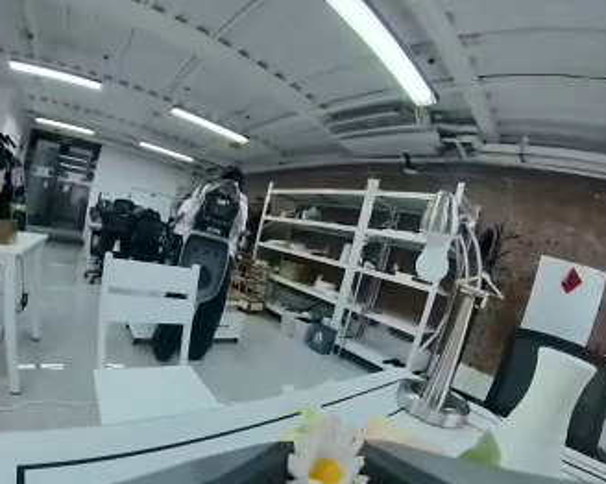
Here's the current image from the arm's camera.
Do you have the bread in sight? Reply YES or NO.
NO
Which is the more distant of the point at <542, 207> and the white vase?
the point at <542, 207>
